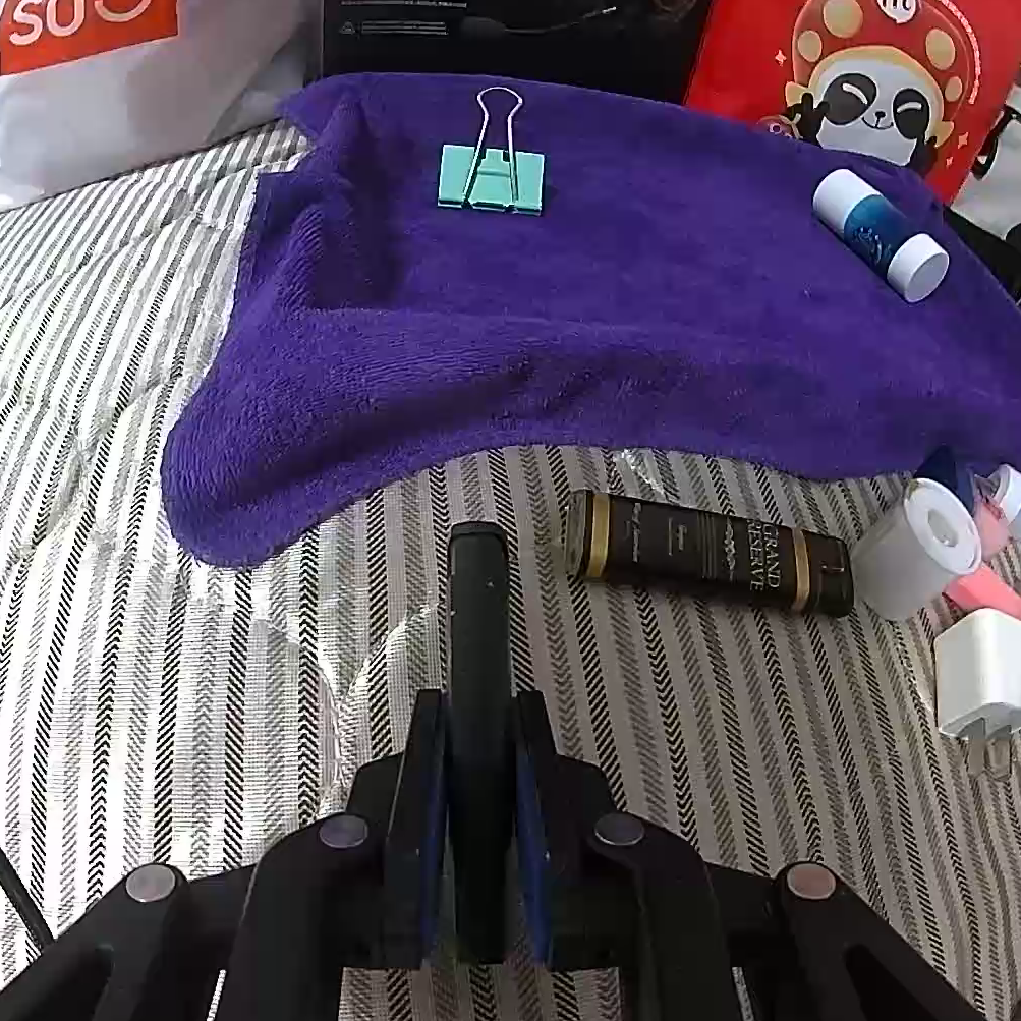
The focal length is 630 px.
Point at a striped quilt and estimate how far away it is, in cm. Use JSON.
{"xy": [79, 659], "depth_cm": 12.3}
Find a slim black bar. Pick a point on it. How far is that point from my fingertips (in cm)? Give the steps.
Where the fingertips would meet: at (474, 712), depth ≈ 13.1 cm
Slim black bar: at (476, 618), depth ≈ 11.1 cm
Ahead = object depth - fingertip depth = 11.1 - 13.1 = -2.0 cm
Right of the fingertips ≈ 0.1 cm
Down from the fingertips ≈ -2.3 cm
Straight-line distance = √(ahead² + right² + down²) = √((-2.0)² + 0.1² + (-2.3)²) = 3.0 cm
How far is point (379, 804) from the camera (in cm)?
8.9
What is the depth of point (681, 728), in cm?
13.0
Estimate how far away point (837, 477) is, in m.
0.171
